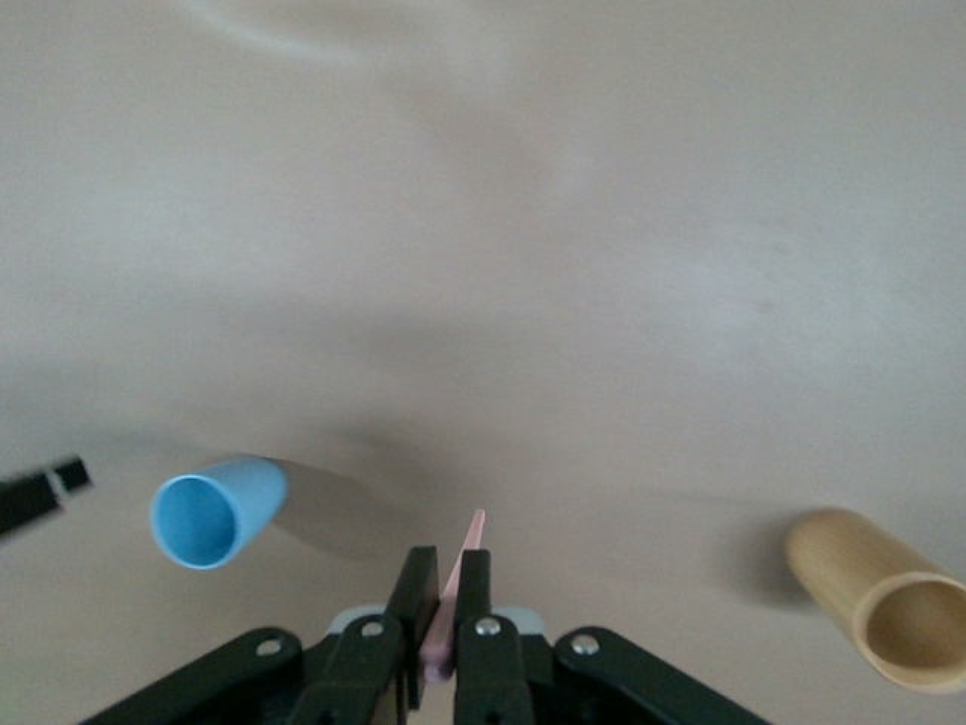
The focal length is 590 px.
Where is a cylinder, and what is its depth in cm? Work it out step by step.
Position in the image: (921, 633)
Endpoints: (853, 644), (916, 553)
Size in the image = sqrt((916 - 853)^2 + (644 - 553)^2) = 111 px
True size ≈ 8.0 cm
Distance = focal length * true size / size in the image = 590 * 8.0 / 111 = 42.5 cm
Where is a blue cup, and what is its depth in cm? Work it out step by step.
Position in the image: (209, 512)
Endpoints: (154, 535), (286, 493)
Size in the image = sqrt((286 - 154)^2 + (535 - 493)^2) = 139 px
True size ≈ 11.5 cm
Distance = focal length * true size / size in the image = 590 * 11.5 / 139 = 48.8 cm
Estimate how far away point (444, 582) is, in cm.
54.7
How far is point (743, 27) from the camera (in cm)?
46.2
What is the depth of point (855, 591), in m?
0.41
